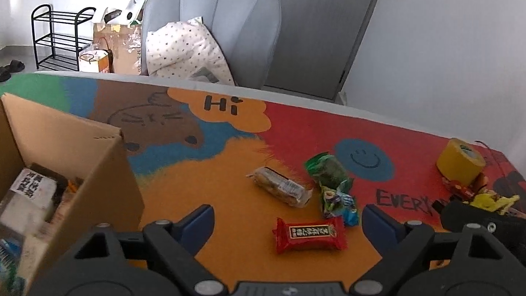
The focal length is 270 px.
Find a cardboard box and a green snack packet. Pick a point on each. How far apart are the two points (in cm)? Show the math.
Cardboard box: pixel (76, 147), depth ~ 15.9 cm
Green snack packet: pixel (323, 166), depth ~ 29.3 cm
Offset in the image plane ~ 19.9 cm
Depth offset = 29.3 - 15.9 = 13.4 cm
Straight-line distance = sqrt(offset in the image plane**2 + depth offset**2) = sqrt(19.9**2 + 13.4**2) = 24.0 cm
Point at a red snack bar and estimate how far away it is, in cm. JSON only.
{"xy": [327, 234], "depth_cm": 24.3}
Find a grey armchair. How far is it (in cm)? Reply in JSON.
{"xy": [238, 2], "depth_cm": 83.5}
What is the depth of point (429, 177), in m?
0.393
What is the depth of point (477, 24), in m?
0.774
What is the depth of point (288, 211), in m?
0.273
